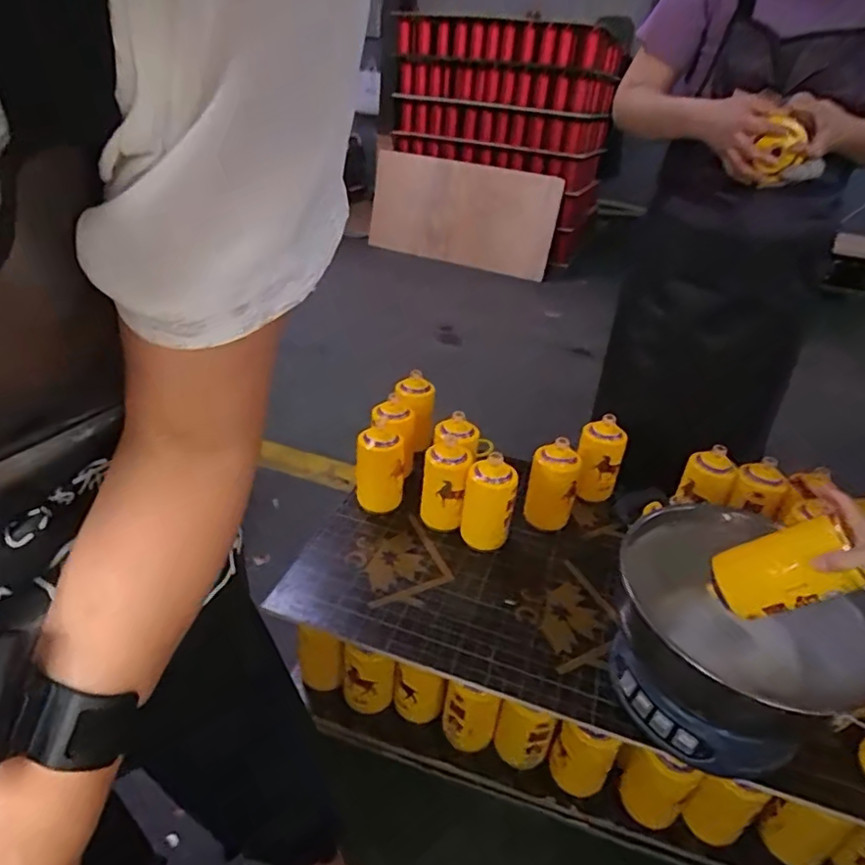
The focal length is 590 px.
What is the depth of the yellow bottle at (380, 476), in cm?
113.5
